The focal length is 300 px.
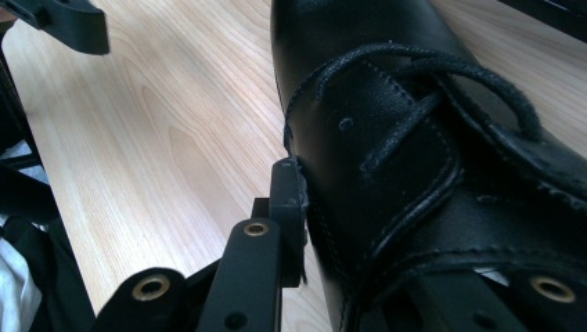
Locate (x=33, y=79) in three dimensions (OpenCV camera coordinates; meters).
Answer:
(-0.288, -0.096, 0.332)

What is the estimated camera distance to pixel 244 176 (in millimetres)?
208

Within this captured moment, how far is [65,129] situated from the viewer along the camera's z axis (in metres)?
0.29

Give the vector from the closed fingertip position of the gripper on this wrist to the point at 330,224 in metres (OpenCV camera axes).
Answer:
(0.000, 0.008, -0.038)

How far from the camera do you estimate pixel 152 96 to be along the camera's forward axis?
0.26 meters

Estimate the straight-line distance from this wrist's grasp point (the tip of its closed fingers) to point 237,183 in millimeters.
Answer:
107

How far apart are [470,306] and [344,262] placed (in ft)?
0.08

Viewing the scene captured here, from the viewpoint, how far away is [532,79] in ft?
0.54

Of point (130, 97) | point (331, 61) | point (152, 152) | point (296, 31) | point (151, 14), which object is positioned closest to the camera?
point (331, 61)

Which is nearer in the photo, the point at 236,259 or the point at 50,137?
the point at 236,259

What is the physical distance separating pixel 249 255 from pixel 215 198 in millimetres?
153

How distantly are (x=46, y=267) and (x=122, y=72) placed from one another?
7.62 inches

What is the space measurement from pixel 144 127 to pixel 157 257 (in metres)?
0.11

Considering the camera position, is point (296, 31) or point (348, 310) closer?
point (348, 310)

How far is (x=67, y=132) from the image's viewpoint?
0.943ft

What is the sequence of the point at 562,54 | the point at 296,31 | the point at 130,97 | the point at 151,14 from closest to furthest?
the point at 296,31 → the point at 562,54 → the point at 130,97 → the point at 151,14

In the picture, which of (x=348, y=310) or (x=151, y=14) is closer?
(x=348, y=310)

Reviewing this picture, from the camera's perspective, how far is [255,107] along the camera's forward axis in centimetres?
22.1

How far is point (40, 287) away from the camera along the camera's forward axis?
0.26m

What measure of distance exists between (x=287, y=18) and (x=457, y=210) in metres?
0.12

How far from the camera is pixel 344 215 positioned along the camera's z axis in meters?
0.07

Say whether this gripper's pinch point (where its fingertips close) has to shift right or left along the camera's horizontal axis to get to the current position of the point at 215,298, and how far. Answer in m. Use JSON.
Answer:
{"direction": "left", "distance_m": 0.022}

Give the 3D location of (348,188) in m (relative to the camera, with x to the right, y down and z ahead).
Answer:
(0.014, 0.006, 0.074)

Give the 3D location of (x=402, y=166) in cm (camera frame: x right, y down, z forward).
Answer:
(2.5, 0.0, 6.9)

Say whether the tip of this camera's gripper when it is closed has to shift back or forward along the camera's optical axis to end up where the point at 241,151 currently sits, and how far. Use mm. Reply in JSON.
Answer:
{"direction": "forward", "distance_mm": 102}

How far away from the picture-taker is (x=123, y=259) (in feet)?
0.73
